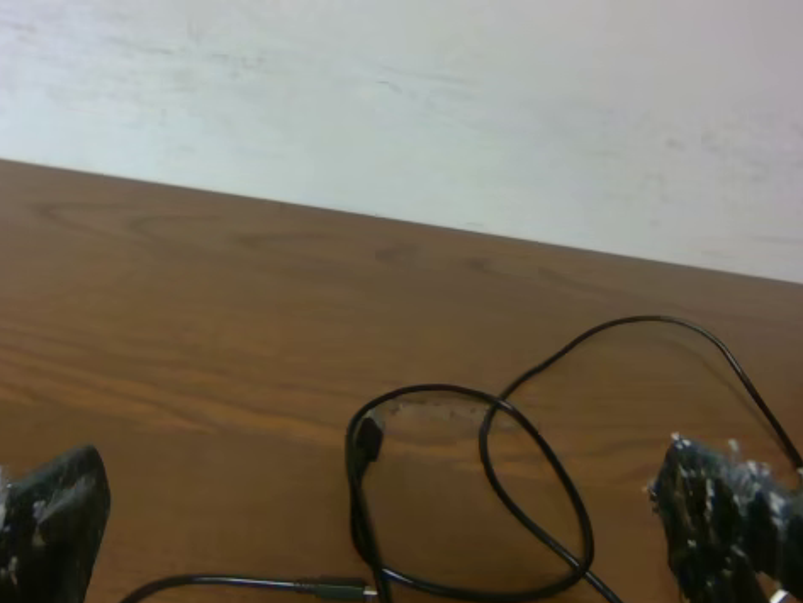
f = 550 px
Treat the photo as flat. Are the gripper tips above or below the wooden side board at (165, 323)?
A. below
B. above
A. below
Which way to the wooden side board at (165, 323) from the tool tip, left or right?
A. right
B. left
B. left
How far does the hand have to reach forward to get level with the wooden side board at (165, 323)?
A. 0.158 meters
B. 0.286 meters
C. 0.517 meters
B. 0.286 meters
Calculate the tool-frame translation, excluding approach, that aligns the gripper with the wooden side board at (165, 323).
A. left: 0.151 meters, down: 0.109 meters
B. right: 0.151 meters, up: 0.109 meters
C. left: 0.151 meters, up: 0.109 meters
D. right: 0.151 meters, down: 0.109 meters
A. left: 0.151 meters, down: 0.109 meters
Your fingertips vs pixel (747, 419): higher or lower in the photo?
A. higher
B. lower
B. lower
